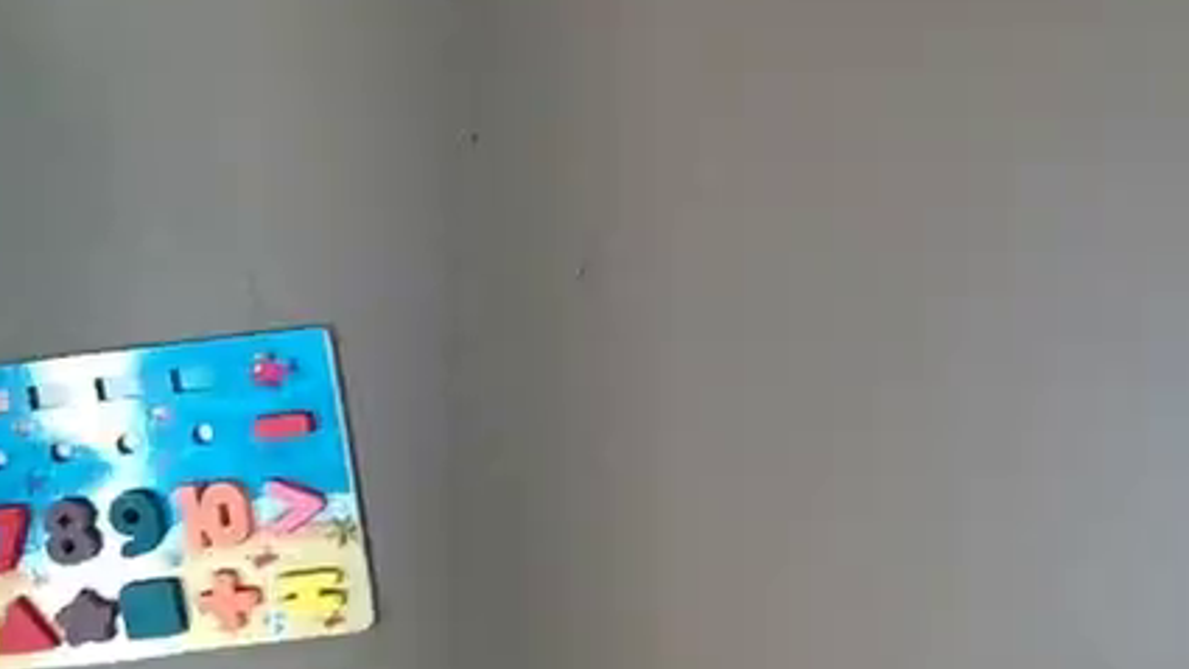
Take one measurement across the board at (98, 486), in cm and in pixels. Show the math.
Actual span ≈ 17.7 cm
Edge pixels: (83, 356), (118, 659)
Span in pixels = √((118 - 83)² + (659 - 356)²) = 305 px
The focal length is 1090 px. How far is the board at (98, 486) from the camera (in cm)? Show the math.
Distance from the camera = focal length × actual span / span in pixels = 1090 × 17.7 / 305 = 63.3 cm
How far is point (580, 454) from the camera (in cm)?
62.2
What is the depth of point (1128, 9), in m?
0.603
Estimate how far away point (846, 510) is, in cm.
62.7
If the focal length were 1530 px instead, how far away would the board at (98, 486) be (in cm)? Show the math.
Distance from the camera = focal length × actual span / span in pixels = 1530 × 17.7 / 305 = 88.8 cm
